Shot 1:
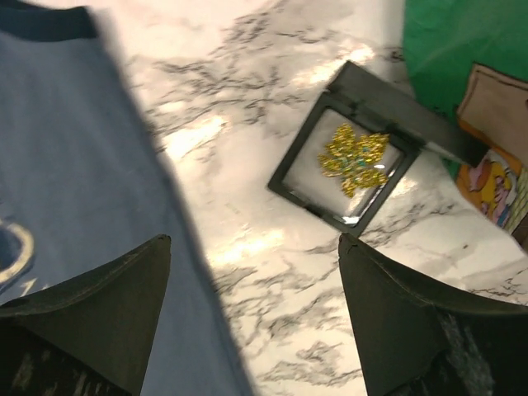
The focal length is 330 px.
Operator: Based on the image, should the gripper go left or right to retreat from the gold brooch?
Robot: Left.
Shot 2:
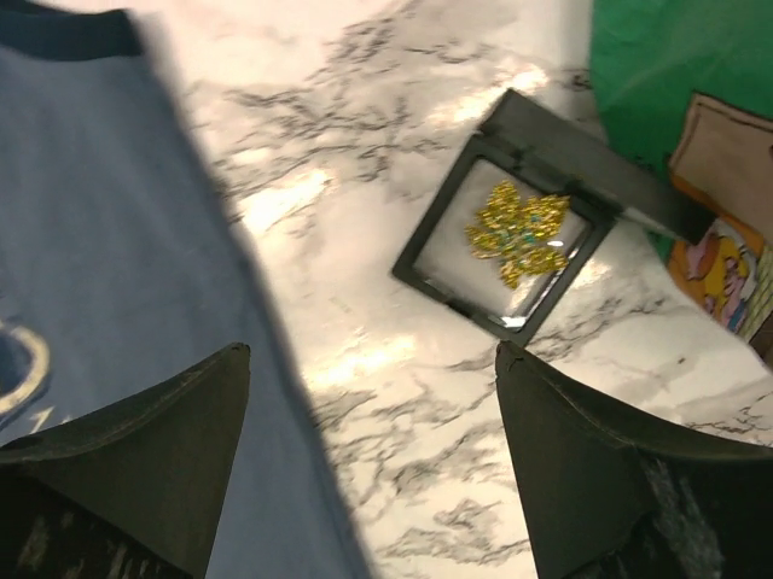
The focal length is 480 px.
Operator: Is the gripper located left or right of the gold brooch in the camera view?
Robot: Left.
